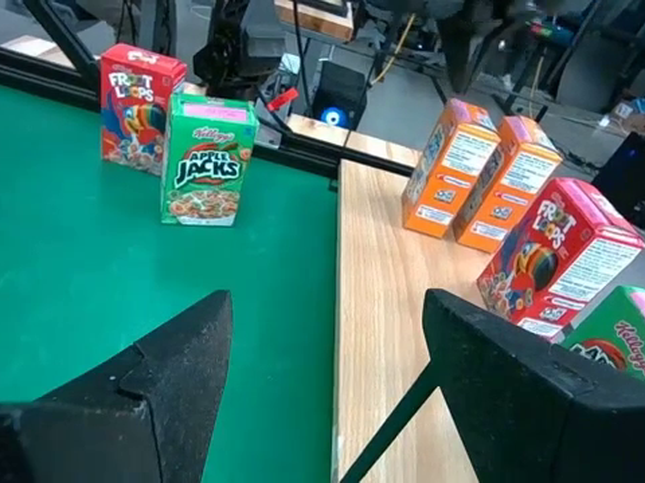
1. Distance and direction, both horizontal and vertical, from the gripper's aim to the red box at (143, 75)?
Shift 16.1 cm to the left and 5.6 cm up.
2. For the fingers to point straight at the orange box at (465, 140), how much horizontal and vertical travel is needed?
Just 14.2 cm to the right and 0.1 cm up.
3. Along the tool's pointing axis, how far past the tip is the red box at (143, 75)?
That'd be 36.2 cm.
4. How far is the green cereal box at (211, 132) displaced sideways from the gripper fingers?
8.4 cm to the left.
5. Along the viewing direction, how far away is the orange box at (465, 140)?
The camera is 39.3 cm from the orange box at (465, 140).
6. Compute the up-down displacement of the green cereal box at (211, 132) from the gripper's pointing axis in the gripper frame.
Go 0.9 cm up.
